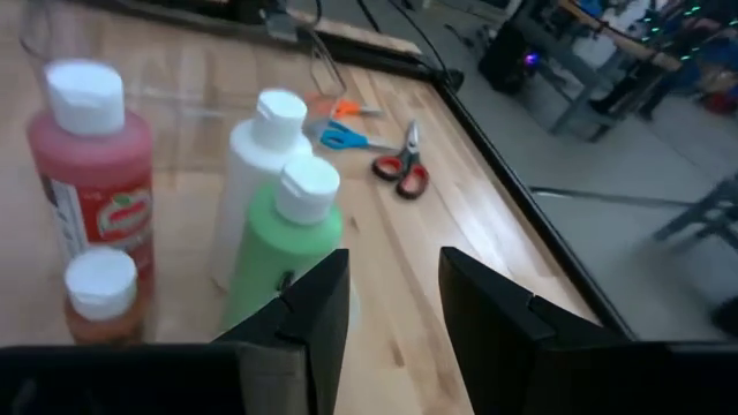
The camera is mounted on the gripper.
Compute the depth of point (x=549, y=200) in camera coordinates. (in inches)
~95.6 in
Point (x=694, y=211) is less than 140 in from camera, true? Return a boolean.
True
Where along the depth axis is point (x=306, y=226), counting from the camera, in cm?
~18.3 cm
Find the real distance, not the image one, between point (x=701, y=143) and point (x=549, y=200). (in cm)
~403.5 cm
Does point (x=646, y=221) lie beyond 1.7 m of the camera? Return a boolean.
True
